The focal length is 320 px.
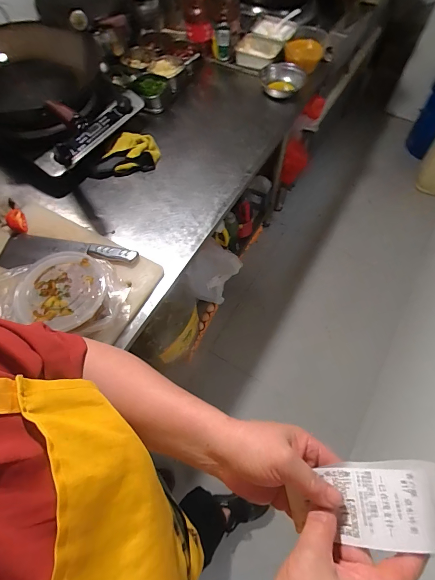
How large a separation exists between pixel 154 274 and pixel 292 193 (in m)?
1.594

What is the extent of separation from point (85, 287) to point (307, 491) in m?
0.486

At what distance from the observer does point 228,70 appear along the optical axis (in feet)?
3.319

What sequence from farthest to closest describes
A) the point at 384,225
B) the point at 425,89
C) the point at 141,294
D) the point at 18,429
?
the point at 425,89 > the point at 384,225 > the point at 141,294 > the point at 18,429

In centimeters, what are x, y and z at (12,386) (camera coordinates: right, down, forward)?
(-14.3, 6.7, 22.1)

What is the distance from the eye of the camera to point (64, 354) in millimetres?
312

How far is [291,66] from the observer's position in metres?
0.957

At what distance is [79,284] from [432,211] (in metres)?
1.928

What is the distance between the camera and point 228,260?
3.656 ft

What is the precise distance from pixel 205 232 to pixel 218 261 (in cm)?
37.9

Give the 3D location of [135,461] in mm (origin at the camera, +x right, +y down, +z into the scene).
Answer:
(-66, 139, 256)

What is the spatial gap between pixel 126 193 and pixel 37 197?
22.4 centimetres

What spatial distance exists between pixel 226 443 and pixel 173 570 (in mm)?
95

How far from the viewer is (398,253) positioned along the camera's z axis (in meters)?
1.851

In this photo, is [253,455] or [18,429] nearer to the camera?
[18,429]

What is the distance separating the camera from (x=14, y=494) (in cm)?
19.2

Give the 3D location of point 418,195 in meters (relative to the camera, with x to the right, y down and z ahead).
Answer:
(1.159, -0.545, 1.826)

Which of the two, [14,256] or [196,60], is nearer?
[14,256]

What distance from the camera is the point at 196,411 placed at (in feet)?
1.037

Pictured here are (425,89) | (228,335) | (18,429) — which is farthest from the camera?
(425,89)

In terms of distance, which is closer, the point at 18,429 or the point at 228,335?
the point at 18,429

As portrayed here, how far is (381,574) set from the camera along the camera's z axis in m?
0.232

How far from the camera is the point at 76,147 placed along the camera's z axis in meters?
0.768
